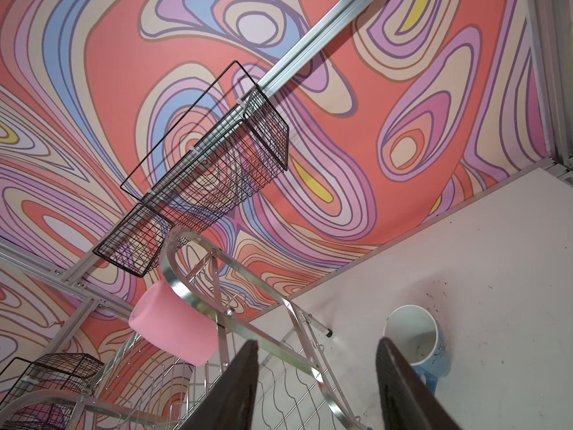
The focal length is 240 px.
Projected onto the approach axis, the distance from the fingertips to the blue mug comes to 21.3 cm.
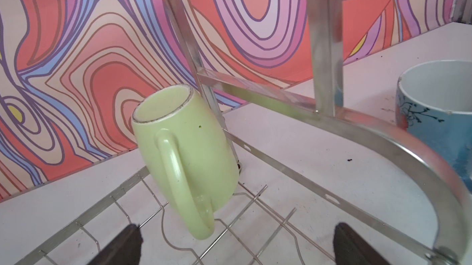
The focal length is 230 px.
Projected onto the approach axis, the distance from the fingertips to the pale-green mug comes to 8.8 cm.
